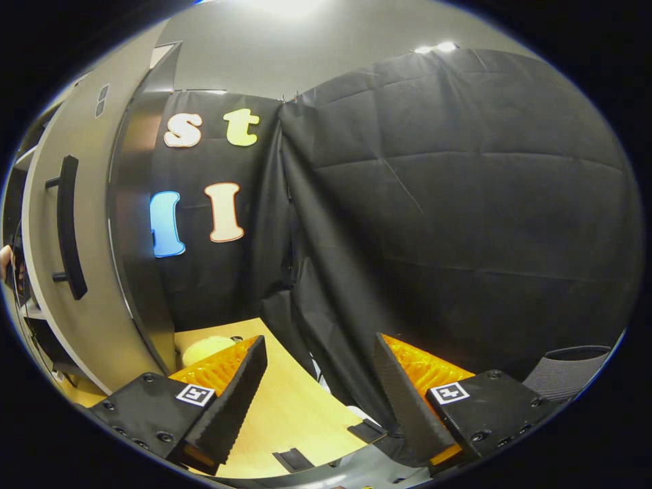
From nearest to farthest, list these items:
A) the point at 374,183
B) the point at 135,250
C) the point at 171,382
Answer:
1. the point at 171,382
2. the point at 135,250
3. the point at 374,183

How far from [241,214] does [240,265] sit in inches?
11.49

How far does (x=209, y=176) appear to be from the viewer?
86.8 centimetres

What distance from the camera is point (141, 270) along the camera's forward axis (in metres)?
0.35

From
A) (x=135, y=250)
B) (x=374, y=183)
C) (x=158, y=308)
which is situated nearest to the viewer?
(x=135, y=250)

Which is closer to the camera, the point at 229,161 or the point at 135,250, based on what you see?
the point at 135,250

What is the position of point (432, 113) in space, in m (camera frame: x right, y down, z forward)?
(0.323, -0.447, 0.483)

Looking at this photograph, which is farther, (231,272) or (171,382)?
(231,272)

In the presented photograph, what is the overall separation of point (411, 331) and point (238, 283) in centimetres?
82.9

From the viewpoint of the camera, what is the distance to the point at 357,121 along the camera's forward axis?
683mm

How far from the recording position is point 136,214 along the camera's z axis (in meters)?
0.34

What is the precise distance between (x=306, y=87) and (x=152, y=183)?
1103 millimetres

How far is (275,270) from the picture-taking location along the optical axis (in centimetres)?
107.4

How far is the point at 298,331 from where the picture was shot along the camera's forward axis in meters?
1.06

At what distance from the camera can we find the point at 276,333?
106.0 cm

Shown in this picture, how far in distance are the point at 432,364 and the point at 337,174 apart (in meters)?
0.77

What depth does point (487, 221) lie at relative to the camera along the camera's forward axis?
43.7 cm

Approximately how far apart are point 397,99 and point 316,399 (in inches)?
42.37

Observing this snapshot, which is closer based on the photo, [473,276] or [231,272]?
[473,276]

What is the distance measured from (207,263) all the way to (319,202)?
0.60m

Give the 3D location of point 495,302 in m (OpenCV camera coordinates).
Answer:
(0.467, 0.176, 0.441)

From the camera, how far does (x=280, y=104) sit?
1.07 m

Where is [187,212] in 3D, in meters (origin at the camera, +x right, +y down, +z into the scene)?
(-0.611, -0.163, 0.814)
